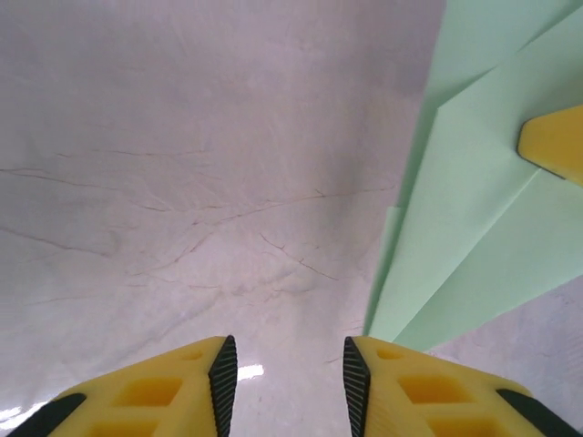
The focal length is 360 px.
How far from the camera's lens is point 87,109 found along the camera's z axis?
0.137 meters

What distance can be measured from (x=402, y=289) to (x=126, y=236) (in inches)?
4.84

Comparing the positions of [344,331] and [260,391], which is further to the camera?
[344,331]

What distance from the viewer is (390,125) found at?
0.234 metres

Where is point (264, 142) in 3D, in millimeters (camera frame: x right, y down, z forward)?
(-11, -39, 182)

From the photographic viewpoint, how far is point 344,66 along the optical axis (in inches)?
8.23

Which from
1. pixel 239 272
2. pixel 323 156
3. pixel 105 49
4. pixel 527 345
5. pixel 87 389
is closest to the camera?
pixel 87 389

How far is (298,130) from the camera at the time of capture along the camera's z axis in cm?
19.3

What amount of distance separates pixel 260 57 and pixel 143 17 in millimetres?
56

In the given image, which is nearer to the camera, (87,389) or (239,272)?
(87,389)

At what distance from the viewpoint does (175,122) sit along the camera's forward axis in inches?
6.15

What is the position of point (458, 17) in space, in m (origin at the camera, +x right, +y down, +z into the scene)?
(0.068, -0.079, 0.139)

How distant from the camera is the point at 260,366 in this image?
7.37 inches

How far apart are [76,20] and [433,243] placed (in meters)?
0.169

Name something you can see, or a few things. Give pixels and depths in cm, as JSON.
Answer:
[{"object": "green wings", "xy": [474, 209], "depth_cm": 15.3}]

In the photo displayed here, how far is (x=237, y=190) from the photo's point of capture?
0.174 meters

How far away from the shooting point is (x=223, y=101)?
0.168m

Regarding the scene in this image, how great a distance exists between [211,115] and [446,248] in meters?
0.122
